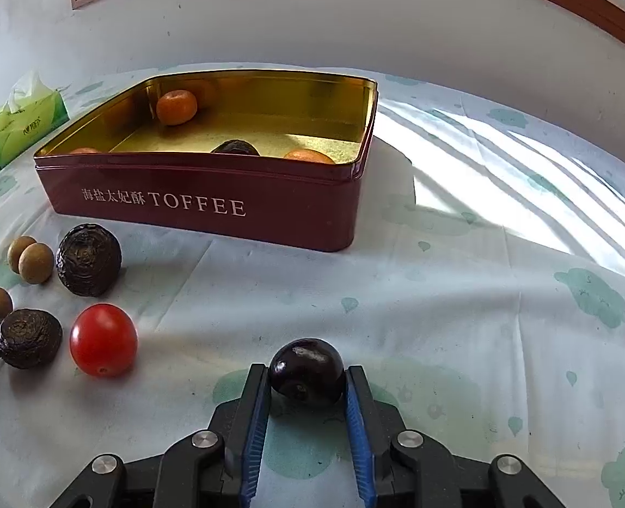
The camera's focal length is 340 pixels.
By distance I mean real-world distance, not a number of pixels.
**Question:** distance between point (71, 302) and point (374, 487)? A rough figure will do.
**Answer:** 17 cm

**Question:** Given point (120, 281) and point (374, 487), return the one closer to the camera.
**Answer:** Point (374, 487)

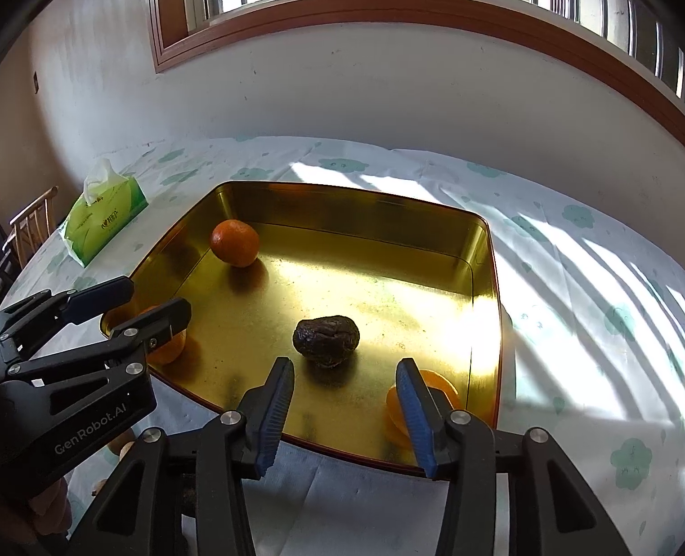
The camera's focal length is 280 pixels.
**Question:** distance between point (416, 505) and point (421, 68)? A rough figure will do.
**Answer:** 57 cm

**Question:** Given point (564, 420) and point (165, 110), return the one closer to the camera.
**Answer:** Point (564, 420)

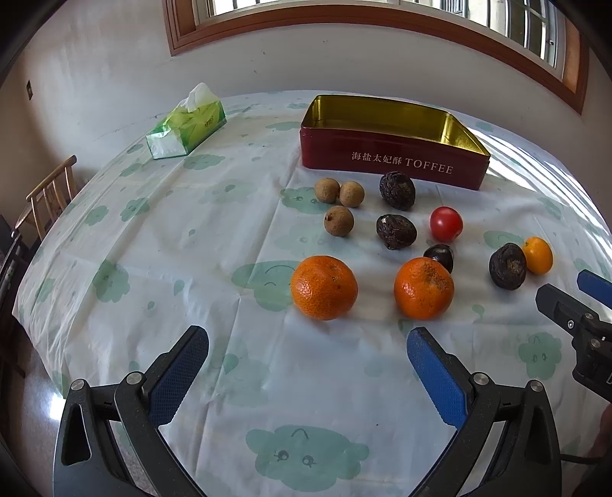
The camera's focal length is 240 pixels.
**Question:** distance between point (230, 75) and point (345, 363)? A rough figure will do.
**Answer:** 88 cm

**Question:** Given point (230, 75) and point (164, 433), return the one closer to the camera.
**Answer:** Point (164, 433)

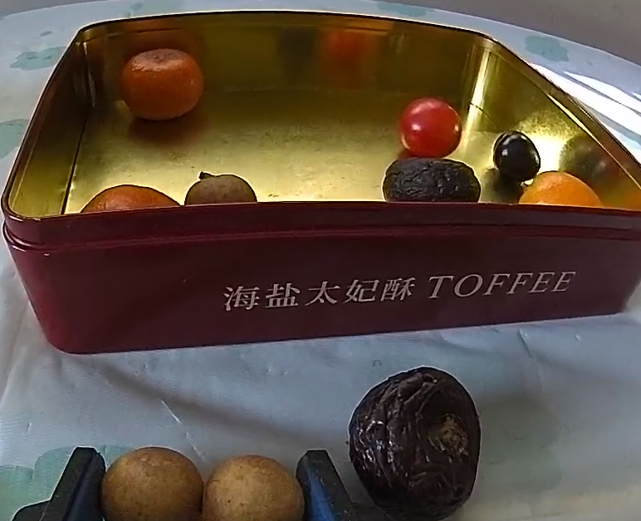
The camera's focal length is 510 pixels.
**Question:** distance between point (79, 393) and point (249, 484)? A rough figure will do.
**Answer:** 7 cm

**Question:** Given point (421, 87) and point (79, 393), return the one closer to the camera.
**Answer:** Point (79, 393)

